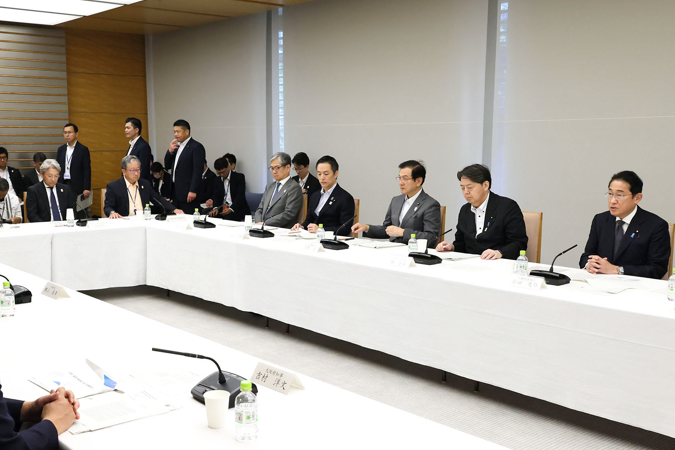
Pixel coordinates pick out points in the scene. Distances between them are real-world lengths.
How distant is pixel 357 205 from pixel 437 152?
49.2 inches

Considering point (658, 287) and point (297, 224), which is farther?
point (297, 224)

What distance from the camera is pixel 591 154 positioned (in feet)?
19.0

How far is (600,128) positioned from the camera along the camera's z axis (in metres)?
5.73

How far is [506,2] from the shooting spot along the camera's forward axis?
6297 millimetres

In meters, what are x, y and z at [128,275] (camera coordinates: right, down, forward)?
(-1.83, 0.44, 6.02)

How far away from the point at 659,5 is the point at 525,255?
2.69 m

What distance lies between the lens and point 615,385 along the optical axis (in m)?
3.07

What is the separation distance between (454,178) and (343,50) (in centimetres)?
208

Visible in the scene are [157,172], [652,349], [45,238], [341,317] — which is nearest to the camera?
[652,349]

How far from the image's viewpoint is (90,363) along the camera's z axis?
2207mm

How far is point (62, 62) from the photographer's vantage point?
971 cm

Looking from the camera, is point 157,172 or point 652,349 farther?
point 157,172

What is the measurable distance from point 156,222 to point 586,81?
3894 millimetres

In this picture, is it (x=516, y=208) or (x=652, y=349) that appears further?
(x=516, y=208)

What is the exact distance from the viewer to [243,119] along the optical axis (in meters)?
9.08

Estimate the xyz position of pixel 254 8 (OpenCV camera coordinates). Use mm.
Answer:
(-982, -2541, 8251)

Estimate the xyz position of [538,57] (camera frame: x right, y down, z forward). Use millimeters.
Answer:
(1732, -1440, 6091)

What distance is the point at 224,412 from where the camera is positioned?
178cm

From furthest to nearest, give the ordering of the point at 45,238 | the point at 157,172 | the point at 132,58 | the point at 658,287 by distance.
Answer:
the point at 132,58
the point at 157,172
the point at 45,238
the point at 658,287

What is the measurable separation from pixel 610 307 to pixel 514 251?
1.54 metres

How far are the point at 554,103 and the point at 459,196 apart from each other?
124 centimetres

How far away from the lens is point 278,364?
14.1ft
